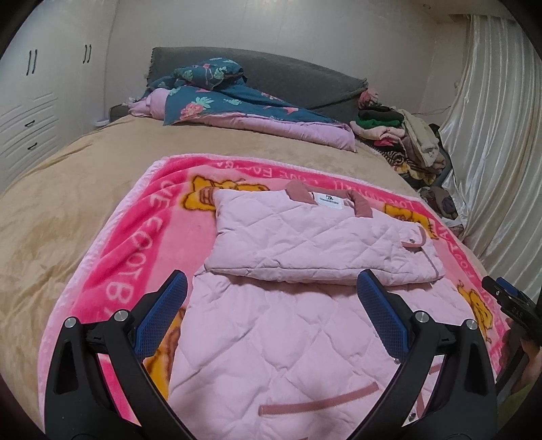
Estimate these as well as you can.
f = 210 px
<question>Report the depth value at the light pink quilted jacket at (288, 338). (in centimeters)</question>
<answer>about 20.4 centimeters</answer>
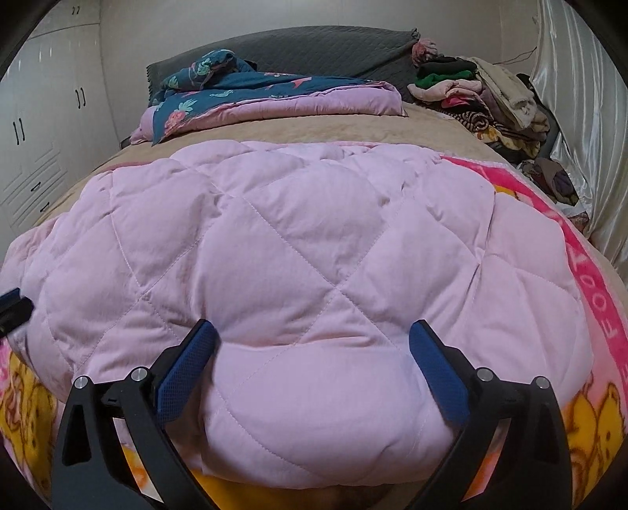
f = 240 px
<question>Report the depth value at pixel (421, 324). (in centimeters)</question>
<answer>about 10.1 centimeters</answer>
